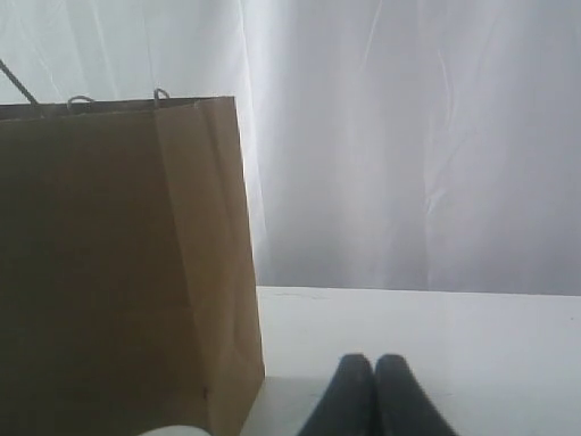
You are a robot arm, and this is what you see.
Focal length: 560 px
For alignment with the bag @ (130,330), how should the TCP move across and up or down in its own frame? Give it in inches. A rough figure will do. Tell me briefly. The gripper should go 6 inches left and 4 inches down.
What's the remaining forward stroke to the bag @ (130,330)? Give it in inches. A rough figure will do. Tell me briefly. 10 inches in the pointing direction.
